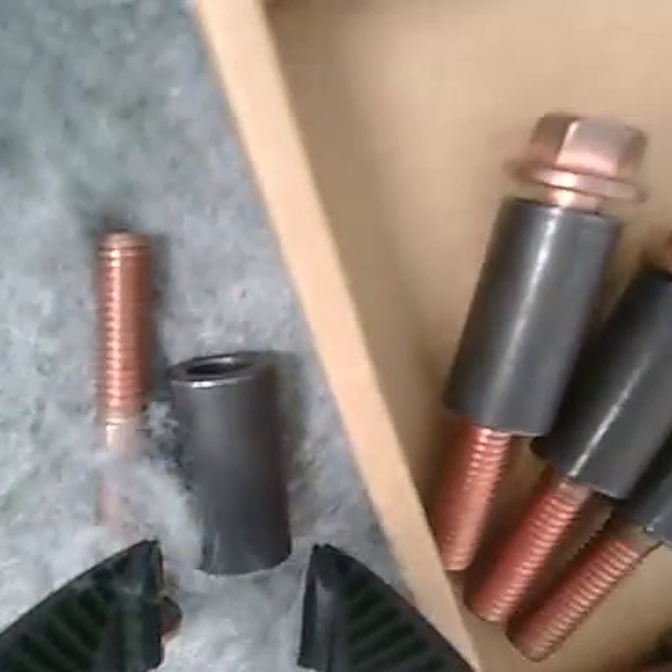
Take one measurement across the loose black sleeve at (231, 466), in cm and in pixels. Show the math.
Real span ~ 3.7 cm
Edge pixels: (222, 355), (241, 574)
Span in pixels = sqrt((241 - 222)**2 + (574 - 355)**2) = 220 px
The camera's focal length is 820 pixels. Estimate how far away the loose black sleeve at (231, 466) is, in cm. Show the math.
Distance from the camera = focal length * real span / span in pixels = 820 * 3.7 / 220 = 13.8 cm
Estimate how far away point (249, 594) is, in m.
0.16
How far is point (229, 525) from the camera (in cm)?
13.8
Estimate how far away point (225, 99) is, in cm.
13.3
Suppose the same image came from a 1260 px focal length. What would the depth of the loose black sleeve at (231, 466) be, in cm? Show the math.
Distance from the camera = focal length * real span / span in pixels = 1260 * 3.7 / 220 = 21.2 cm
